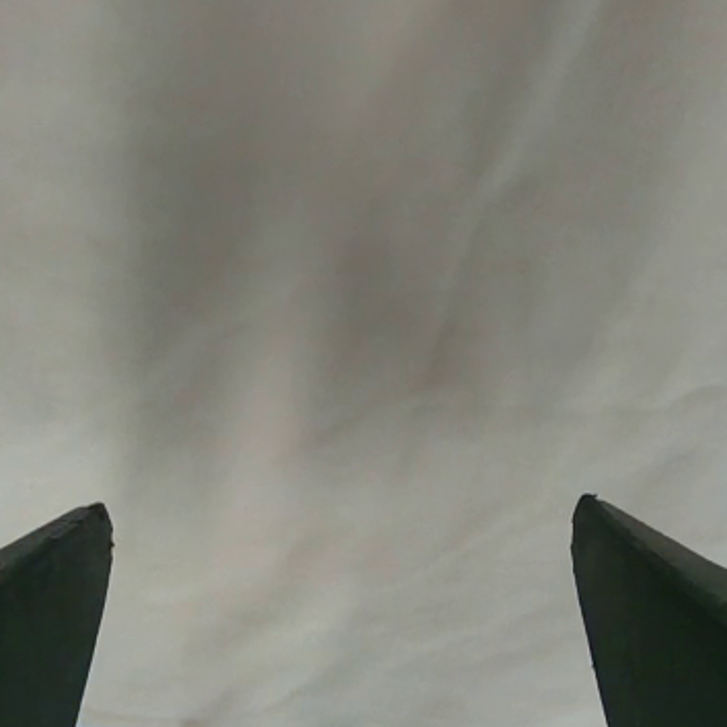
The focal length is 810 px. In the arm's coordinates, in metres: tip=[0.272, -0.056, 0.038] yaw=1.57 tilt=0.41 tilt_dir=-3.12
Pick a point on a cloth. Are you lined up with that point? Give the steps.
Cloth: pixel (350, 247)
Where the gripper would land: (339, 449)
Offset right in the image ≈ 0.003 m
Offset up in the image ≈ 0.044 m
Image right, in the arm's axes = (cos(yaw), sin(yaw)) = (cos(1.57), sin(1.57)) = (0.001, 1.000)
Image up, in the arm's axes = (-sin(yaw), cos(yaw)) = (-1.000, 0.001)
Move = offset right × image right + offset up × image up = 0.003 × (0.001, 1.000) + 0.044 × (-1.000, 0.001) = (-0.044, 0.003) m
Target = tip + move = (0.272, -0.056) + (-0.044, 0.003) = (0.228, -0.053) m
Length of the move = √((-0.044)² + 0.003²) = 0.044 m
Lined up (within 0.02 m)? 0.044 ≥ 0.02, so no
